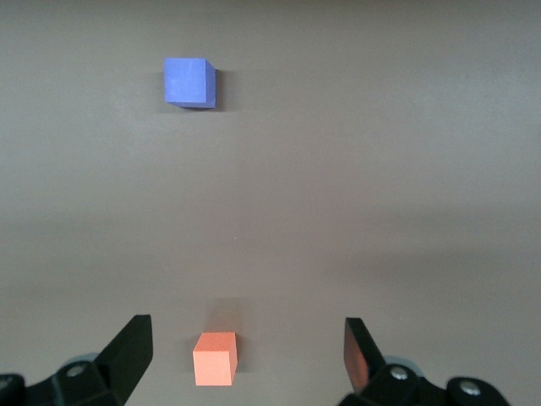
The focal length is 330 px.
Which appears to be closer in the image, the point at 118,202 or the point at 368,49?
the point at 368,49

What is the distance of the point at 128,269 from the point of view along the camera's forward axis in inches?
22.72

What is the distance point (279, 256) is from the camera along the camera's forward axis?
22.04 inches

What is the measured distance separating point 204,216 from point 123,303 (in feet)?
0.734

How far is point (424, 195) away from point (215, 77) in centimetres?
38.6

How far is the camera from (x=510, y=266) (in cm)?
54.3

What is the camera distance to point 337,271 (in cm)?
55.9

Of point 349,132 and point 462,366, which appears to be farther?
point 462,366

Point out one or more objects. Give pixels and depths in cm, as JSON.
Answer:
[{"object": "purple block", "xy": [189, 82], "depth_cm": 46.0}, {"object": "orange block", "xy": [215, 359], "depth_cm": 53.3}]

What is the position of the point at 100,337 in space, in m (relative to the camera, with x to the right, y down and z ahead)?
(-0.320, 0.246, 0.602)

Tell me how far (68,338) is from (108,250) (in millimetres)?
197

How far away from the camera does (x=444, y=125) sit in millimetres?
511

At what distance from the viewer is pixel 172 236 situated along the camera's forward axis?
56.3cm

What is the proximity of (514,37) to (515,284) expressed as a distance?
15.47 inches

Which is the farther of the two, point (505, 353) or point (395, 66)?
point (505, 353)

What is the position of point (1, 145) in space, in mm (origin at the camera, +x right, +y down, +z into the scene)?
(-461, -99, 550)

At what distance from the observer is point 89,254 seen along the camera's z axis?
0.576m

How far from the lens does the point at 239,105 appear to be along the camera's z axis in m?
0.521
